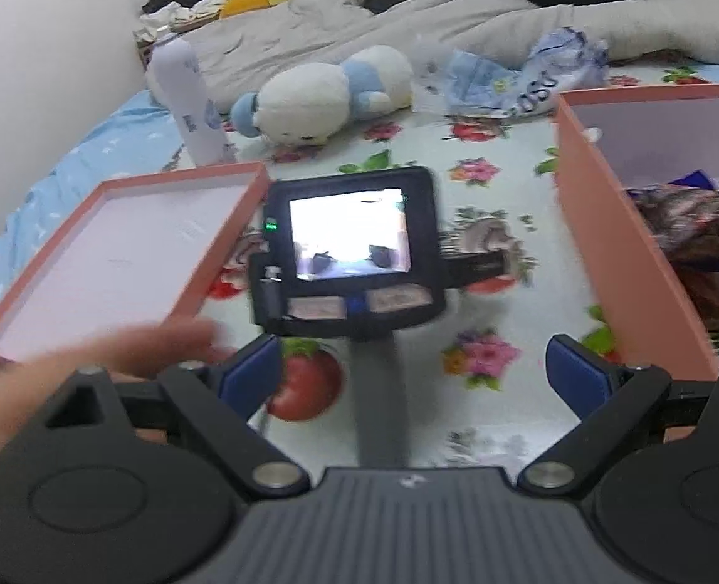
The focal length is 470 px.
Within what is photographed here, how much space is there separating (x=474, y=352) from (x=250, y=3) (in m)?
1.72

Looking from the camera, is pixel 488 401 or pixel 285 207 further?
pixel 488 401

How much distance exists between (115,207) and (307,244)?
52.9 centimetres

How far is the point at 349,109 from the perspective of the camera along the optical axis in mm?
583

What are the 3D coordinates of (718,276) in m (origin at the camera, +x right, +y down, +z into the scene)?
(0.257, -0.003, 0.263)

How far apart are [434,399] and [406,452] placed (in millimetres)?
53

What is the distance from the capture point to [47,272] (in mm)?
550

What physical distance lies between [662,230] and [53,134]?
5.772ft

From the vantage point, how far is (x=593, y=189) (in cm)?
30.8

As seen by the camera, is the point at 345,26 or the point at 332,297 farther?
the point at 345,26

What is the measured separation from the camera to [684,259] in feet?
0.85

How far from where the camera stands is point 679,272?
28.0 cm

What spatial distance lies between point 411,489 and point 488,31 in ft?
2.46

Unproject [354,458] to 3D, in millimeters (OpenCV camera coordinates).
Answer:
(-6, 114, 303)

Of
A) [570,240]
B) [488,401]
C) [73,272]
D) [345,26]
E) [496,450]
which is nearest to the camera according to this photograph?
[496,450]

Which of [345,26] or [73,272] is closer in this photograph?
[73,272]

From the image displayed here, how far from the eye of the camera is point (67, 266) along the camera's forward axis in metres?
0.55

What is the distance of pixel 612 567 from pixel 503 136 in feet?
1.88

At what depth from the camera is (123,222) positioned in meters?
0.60

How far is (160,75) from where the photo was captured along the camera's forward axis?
49.7 centimetres

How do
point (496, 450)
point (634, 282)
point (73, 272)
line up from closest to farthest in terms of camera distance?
point (634, 282) → point (496, 450) → point (73, 272)

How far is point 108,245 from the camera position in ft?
1.86

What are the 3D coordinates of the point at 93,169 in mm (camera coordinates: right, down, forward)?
(-537, -220, 790)
